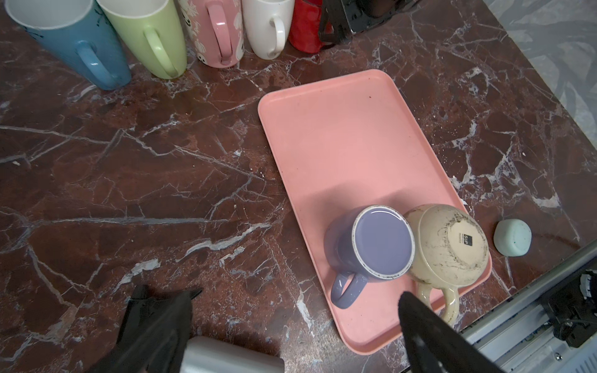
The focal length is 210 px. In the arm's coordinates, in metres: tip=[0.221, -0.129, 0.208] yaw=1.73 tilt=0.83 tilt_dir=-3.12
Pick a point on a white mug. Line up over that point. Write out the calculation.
White mug: at (266, 14)
Going straight down, the gripper lands at: (272, 282)
Error right in the picture ≈ -0.026 m
Error up in the picture ≈ 0.338 m
Picture right, in the arm's axes = (cos(yaw), sin(yaw)) = (cos(1.73), sin(1.73)) = (-0.159, 0.987)
Picture up, in the arm's axes = (-sin(yaw), cos(yaw)) = (-0.987, -0.159)
Move = error right × picture right + error up × picture up = -0.026 × (-0.159, 0.987) + 0.338 × (-0.987, -0.159) = (-0.329, -0.079) m
New position = tip + move = (0.221, -0.129) + (-0.329, -0.079) = (-0.108, -0.208) m
Length of the move = √((-0.329)² + (-0.079)²) = 0.338 m
Lined up before moving (within 0.02 m)? 0.338 ≥ 0.02, so no
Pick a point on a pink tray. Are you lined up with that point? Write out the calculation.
Pink tray: at (353, 152)
Going straight down, the gripper lands at: (272, 282)
Error right in the picture ≈ 0.130 m
Error up in the picture ≈ 0.189 m
Picture right, in the arm's axes = (cos(yaw), sin(yaw)) = (cos(1.73), sin(1.73)) = (-0.159, 0.987)
Picture up, in the arm's axes = (-sin(yaw), cos(yaw)) = (-0.987, -0.159)
Move = error right × picture right + error up × picture up = 0.130 × (-0.159, 0.987) + 0.189 × (-0.987, -0.159) = (-0.207, 0.098) m
New position = tip + move = (0.221, -0.129) + (-0.207, 0.098) = (0.014, -0.031) m
Length of the move = √((-0.207)² + 0.098²) = 0.229 m
Lined up (within 0.02 m)? 0.229 ≥ 0.02, so no
